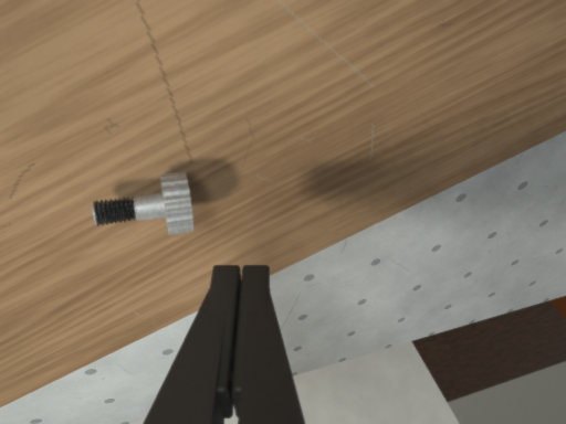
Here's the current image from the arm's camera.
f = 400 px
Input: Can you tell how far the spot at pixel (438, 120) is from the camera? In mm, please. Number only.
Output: 151
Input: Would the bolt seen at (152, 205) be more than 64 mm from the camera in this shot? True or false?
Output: True.
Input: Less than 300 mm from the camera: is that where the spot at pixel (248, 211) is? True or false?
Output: True.
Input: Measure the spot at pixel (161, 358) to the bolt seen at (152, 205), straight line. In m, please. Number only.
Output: 0.123
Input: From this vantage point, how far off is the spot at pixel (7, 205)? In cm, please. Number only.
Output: 12.0
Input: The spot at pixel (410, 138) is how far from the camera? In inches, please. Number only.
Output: 6.0
